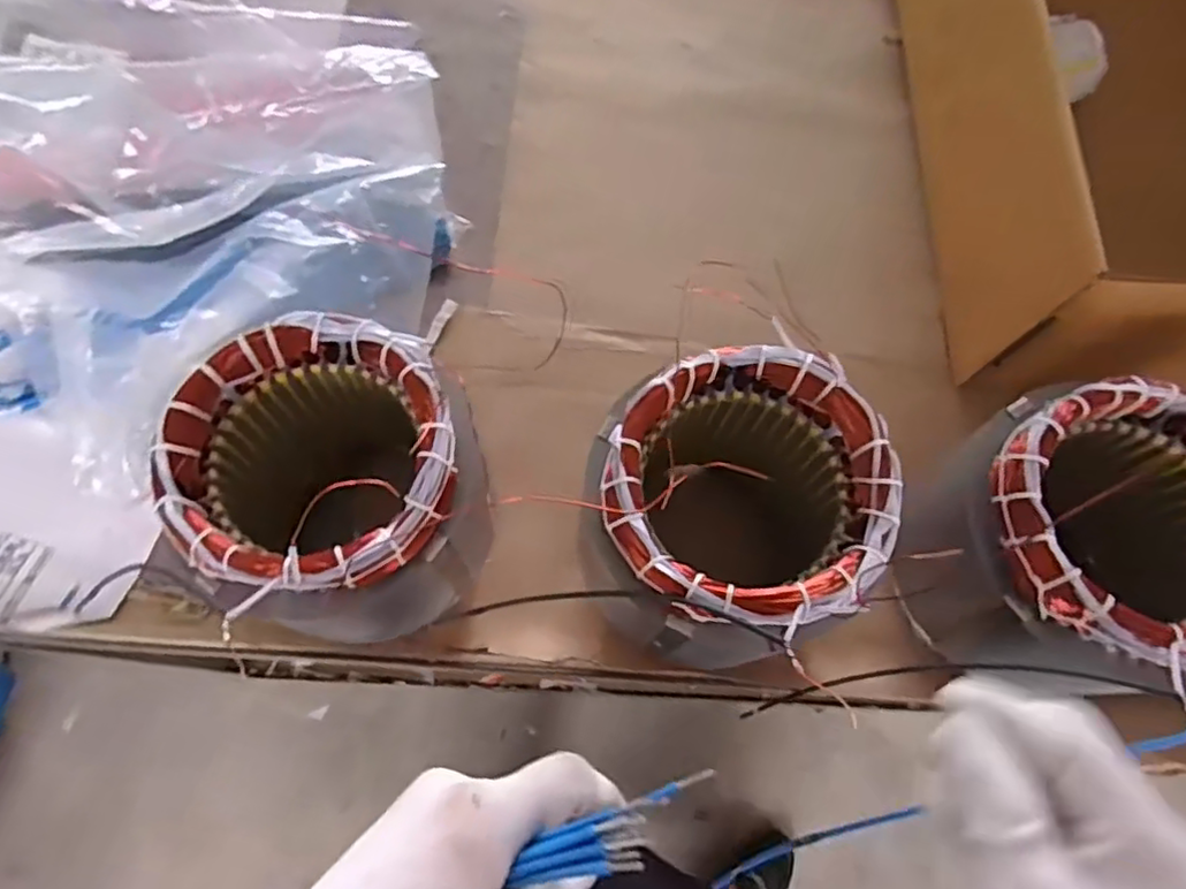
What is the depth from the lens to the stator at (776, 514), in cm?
40.4
